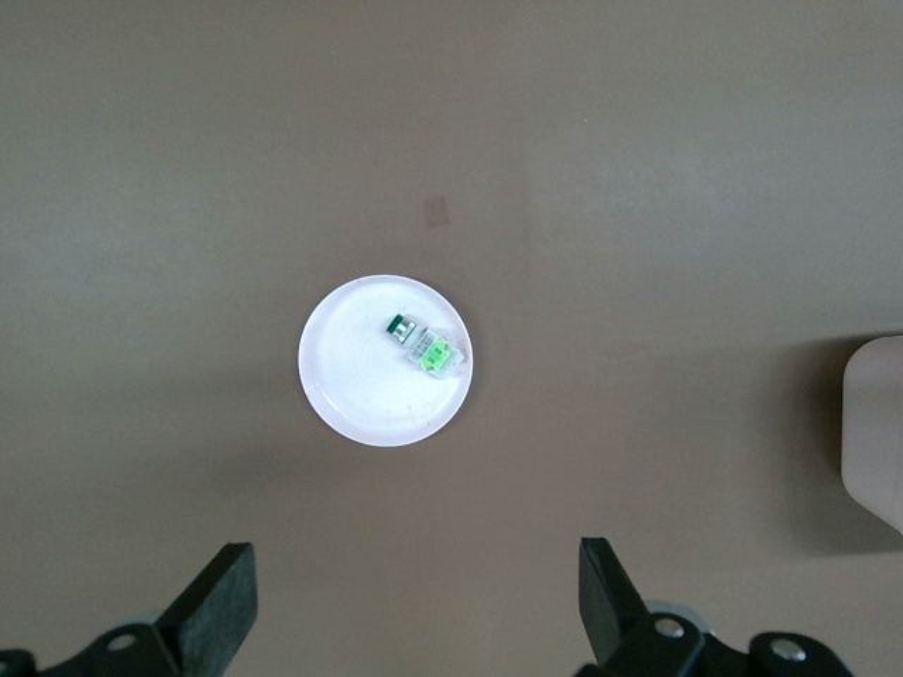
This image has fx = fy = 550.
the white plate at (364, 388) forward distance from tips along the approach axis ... 42.6 cm
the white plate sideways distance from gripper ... 8.9 cm to the left
